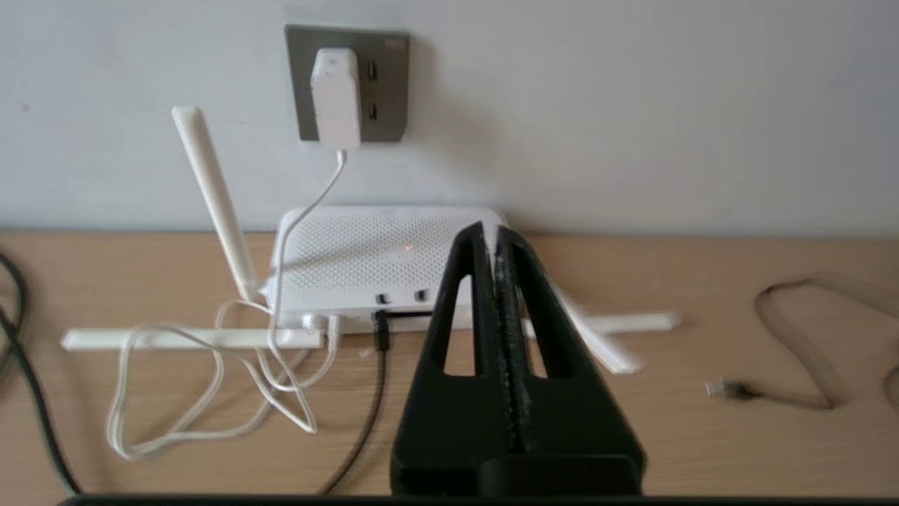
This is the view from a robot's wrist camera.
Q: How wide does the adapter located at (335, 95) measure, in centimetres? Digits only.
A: 3.2
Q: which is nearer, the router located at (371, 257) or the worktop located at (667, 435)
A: worktop
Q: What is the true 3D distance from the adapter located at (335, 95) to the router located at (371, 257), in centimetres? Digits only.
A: 13.0
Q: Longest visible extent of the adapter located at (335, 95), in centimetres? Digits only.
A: 6.8
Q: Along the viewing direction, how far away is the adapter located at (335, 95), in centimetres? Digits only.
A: 30.3
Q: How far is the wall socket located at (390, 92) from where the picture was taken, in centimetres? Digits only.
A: 34.2
